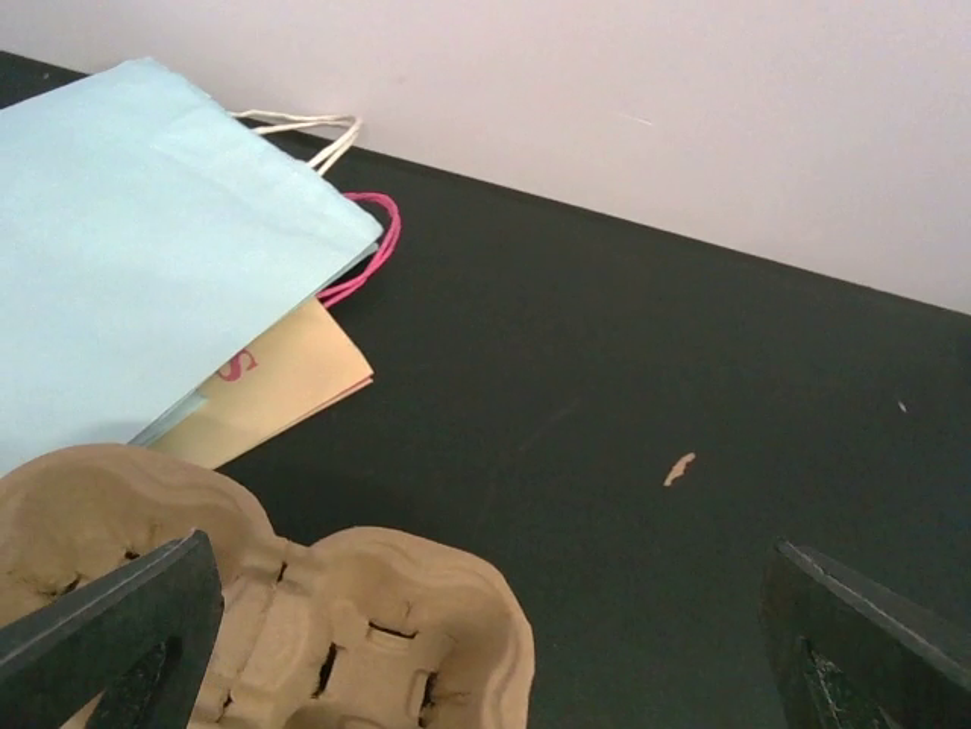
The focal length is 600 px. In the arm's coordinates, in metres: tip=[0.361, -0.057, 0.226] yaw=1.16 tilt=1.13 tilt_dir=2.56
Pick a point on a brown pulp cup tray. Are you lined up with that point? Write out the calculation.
Brown pulp cup tray: at (326, 631)
Spot straight below the gripper: (324, 719)
Offset right in the image: about -0.007 m
Offset up in the image: about 0.031 m
Image right, in the arm's axes = (cos(yaw), sin(yaw)) = (cos(1.16), sin(1.16)) = (0.399, 0.917)
Image up, in the arm's axes = (-sin(yaw), cos(yaw)) = (-0.917, 0.399)
Move = offset right * image right + offset up * image up = -0.007 * (0.399, 0.917) + 0.031 * (-0.917, 0.399) = (-0.031, 0.006) m
Target = tip + move = (0.361, -0.057) + (-0.031, 0.006) = (0.330, -0.051) m
Length of the move = sqrt((-0.031)^2 + 0.006^2) = 0.032 m
Lined up (within 0.02 m)? 0.032 >= 0.02, so no
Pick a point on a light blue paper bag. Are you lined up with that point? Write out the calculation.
Light blue paper bag: at (137, 289)
Spot straight below the gripper: (324, 719)
Offset right in the image: about -0.133 m
Offset up in the image: about 0.188 m
Image right, in the arm's axes = (cos(yaw), sin(yaw)) = (cos(1.16), sin(1.16)) = (0.399, 0.917)
Image up, in the arm's axes = (-sin(yaw), cos(yaw)) = (-0.917, 0.399)
Move = offset right * image right + offset up * image up = -0.133 * (0.399, 0.917) + 0.188 * (-0.917, 0.399) = (-0.225, -0.047) m
Target = tip + move = (0.361, -0.057) + (-0.225, -0.047) = (0.136, -0.104) m
Length of the move = sqrt((-0.225)^2 + (-0.047)^2) = 0.230 m
Lined up (within 0.02 m)? 0.230 >= 0.02, so no
